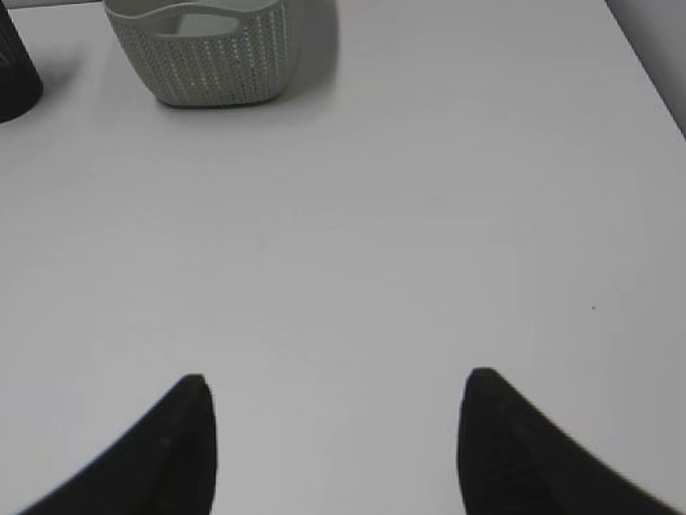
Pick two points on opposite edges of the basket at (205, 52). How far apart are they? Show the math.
Real size ≈ 13.3 cm
Opposite edges: (126, 53), (298, 53)
Size in pixels = 298 − 126 = 172 px
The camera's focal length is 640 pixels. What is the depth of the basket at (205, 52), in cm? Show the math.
Depth = focal length × real size ÷ size in pixels = 640 × 13.3 ÷ 172 = 49.5 cm
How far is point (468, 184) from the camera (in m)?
0.467
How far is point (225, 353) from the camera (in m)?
0.392
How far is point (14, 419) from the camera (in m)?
0.373
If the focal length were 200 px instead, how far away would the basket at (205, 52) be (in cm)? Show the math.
Depth = focal length × real size ÷ size in pixels = 200 × 13.3 ÷ 172 = 15.5 cm
